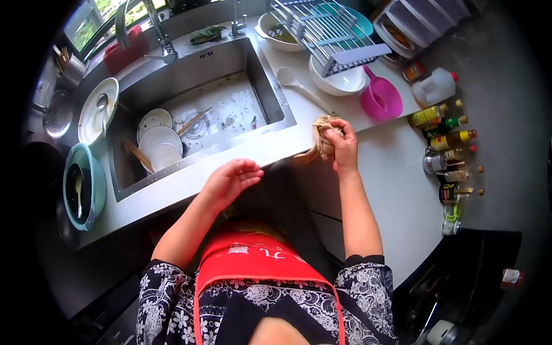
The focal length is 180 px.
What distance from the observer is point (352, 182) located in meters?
0.364

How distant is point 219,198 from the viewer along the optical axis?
315 millimetres

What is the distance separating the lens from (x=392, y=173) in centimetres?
64.8

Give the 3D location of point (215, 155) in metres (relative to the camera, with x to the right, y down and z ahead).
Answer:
(-0.195, -0.040, 0.412)

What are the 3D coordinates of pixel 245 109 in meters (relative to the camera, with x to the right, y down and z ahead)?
(-0.186, -0.240, 0.633)

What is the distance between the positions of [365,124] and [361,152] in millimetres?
154

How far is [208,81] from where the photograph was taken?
603 mm

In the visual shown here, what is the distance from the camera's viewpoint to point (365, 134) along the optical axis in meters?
0.628

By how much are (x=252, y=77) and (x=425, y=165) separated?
83.3cm

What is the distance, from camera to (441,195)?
65.2 centimetres

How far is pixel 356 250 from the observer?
34.0cm

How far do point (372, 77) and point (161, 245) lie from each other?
0.724 m

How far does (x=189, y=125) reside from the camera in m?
0.584

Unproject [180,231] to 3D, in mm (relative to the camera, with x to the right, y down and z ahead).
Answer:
(-224, 118, 282)

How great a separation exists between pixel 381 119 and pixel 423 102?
34.0cm

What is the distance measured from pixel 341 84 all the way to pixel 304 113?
16.1 cm

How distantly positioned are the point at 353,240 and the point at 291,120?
13.26 inches

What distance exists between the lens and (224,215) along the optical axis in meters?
1.138
